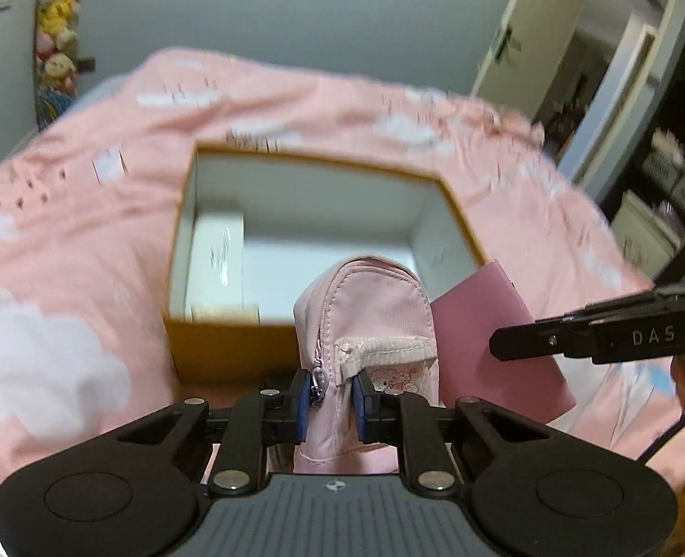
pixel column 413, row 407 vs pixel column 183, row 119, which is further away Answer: pixel column 183, row 119
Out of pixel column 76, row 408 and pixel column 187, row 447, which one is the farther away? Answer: pixel column 76, row 408
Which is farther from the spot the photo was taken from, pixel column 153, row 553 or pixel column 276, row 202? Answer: pixel column 276, row 202
